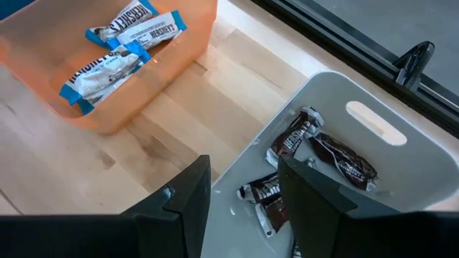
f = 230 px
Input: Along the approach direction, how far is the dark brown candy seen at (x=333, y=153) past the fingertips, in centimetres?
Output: 11.3
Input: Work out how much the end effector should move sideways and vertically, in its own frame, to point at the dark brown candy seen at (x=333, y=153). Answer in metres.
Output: 0.095 to the right; 0.050 down
